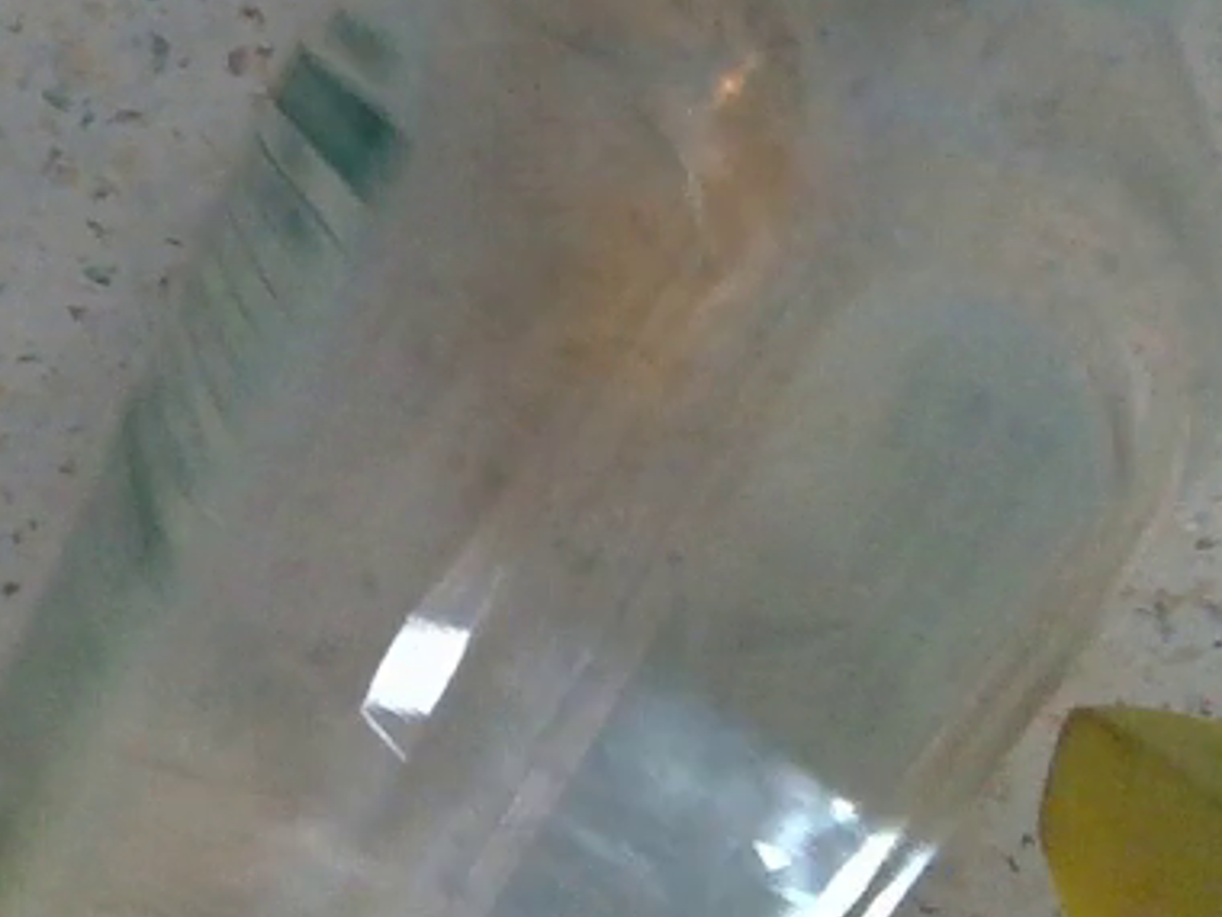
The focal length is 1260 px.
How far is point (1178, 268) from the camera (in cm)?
12.1
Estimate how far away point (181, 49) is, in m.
0.125
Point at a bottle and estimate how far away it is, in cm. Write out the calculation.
Position in the image: (647, 445)
Edges: (258, 125), (1148, 528)
Size in the image = √((1148 - 258)² + (528 - 125)²) = 977 px
Actual size ≈ 9.9 cm
Distance = focal length · actual size / size in the image = 1260 · 9.9 / 977 = 12.8 cm
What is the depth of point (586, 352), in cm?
12.8
